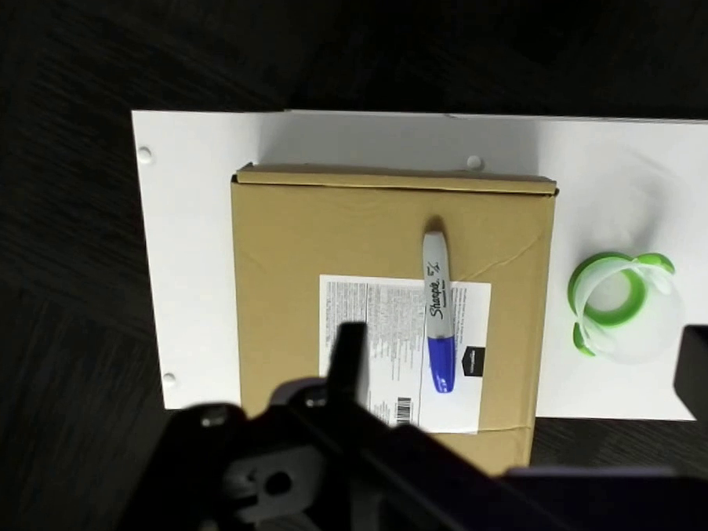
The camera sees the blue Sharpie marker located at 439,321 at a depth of 458 millimeters.
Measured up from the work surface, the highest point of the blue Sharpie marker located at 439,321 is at 106 millimeters.
